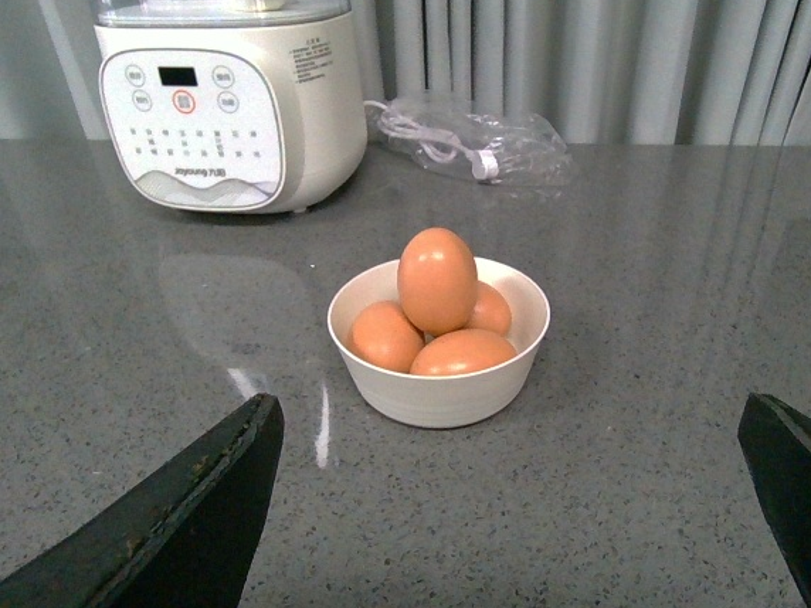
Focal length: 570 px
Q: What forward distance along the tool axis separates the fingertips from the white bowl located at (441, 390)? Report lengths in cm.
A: 12.6 centimetres
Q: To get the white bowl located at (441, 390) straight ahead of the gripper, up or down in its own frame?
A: Down
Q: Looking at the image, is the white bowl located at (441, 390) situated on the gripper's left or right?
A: Left
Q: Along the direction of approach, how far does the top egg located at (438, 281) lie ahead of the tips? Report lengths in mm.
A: 171 millimetres
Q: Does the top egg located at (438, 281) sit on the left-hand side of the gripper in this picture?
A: Yes
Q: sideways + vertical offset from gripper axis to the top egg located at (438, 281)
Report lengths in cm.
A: Left: 1.6 centimetres, then down: 7.2 centimetres
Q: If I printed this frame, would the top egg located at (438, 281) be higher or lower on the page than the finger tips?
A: Higher
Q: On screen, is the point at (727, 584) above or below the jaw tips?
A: Below
